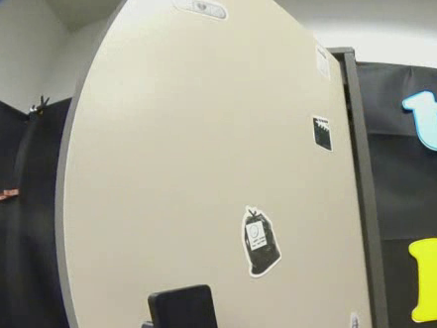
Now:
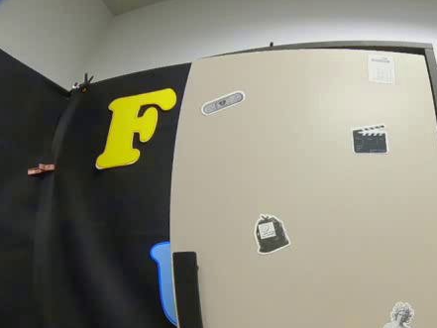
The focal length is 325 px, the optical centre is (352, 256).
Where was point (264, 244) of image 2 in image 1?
moved
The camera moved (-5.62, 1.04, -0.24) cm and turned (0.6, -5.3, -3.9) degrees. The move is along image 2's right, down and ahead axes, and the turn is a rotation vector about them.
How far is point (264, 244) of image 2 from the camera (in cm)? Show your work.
Match in image 1: it moved, so can't triangulate
Depth by eye ≈ 35.8 cm
